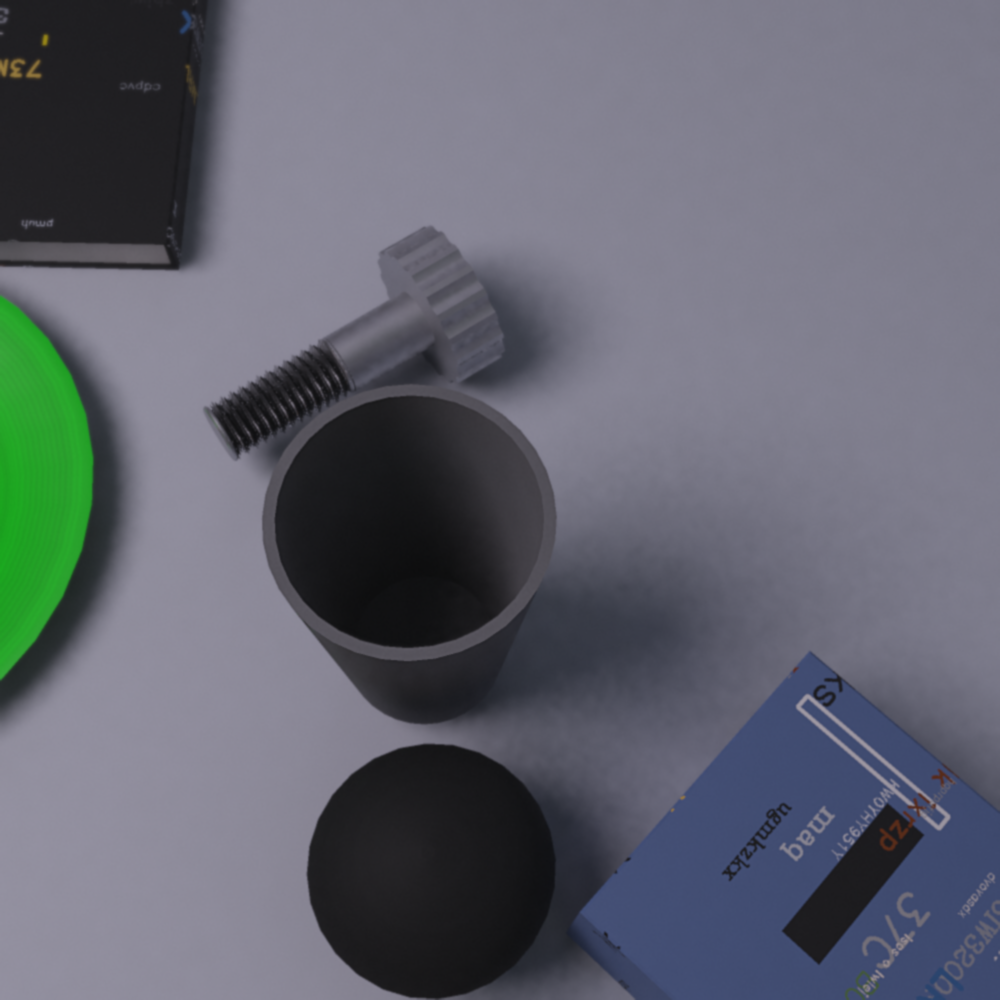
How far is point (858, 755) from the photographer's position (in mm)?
381

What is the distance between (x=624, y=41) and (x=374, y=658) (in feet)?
0.964

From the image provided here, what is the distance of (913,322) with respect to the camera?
497 millimetres

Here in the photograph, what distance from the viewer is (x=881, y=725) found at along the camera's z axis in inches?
15.10

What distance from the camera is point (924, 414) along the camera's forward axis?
0.485m

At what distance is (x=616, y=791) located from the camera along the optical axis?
17.28 inches

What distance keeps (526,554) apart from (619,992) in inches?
5.31

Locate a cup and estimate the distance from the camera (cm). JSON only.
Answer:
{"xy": [411, 543], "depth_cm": 43.5}

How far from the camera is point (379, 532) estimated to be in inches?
16.60

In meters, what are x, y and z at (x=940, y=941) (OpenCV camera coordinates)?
(0.109, 0.109, 0.364)

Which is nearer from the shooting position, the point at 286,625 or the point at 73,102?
the point at 286,625

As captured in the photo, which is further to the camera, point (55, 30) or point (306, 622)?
point (55, 30)

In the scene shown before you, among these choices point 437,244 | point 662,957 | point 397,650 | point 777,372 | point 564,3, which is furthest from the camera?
point 564,3

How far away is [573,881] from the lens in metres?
0.429

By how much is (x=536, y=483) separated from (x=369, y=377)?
0.122 meters

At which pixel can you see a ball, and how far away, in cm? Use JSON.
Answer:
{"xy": [431, 871], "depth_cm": 36.5}

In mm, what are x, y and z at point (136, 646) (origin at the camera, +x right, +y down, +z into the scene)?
(-111, 45, 452)

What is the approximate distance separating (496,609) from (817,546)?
107 mm

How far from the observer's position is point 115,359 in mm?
487
